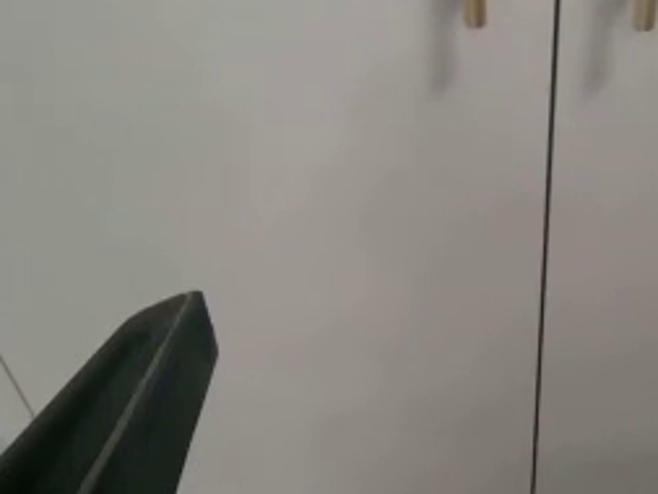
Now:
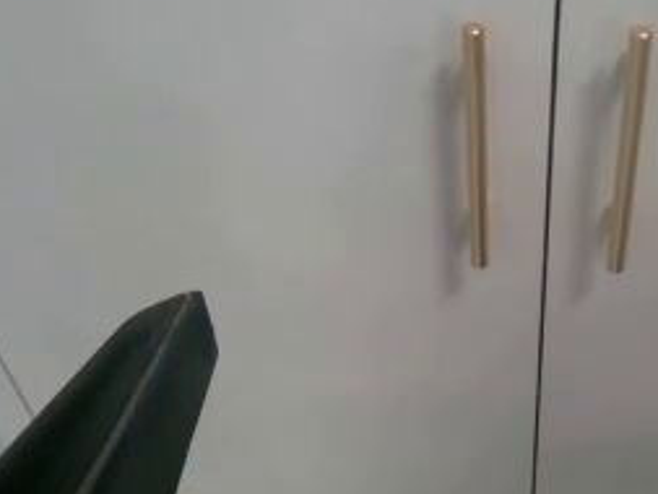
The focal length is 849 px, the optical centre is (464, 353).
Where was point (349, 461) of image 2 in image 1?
[328, 356]
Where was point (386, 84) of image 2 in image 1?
out of view
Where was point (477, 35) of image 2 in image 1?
out of view
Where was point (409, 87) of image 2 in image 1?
out of view
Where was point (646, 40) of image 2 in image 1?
out of view
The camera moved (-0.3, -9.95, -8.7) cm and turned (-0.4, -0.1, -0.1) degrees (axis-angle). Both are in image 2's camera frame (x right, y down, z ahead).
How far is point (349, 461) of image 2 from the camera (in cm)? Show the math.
Match in image 1: (328, 356)
Lens distortion: small
With the camera's turn undone = (328, 356) rotated by (0.4, 0.1, 0.1) degrees = (330, 350)
Disparity in y = 350 - 461 = -111 px
Pixels from centre = 350 - 353 = -3 px
Depth = (focal length × move down - pixels from centre × move ahead) / disparity = (849 × (-9.95) - (-3) × (-8.7)) / (-111) = (-8447.55 - 26.1) / (-111) = -8473.65 / (-111) = 76.3 cm
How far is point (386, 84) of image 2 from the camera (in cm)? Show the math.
Match in image 1: out of view, so can't triangulate
Depth by eye ≈ 51.0 cm
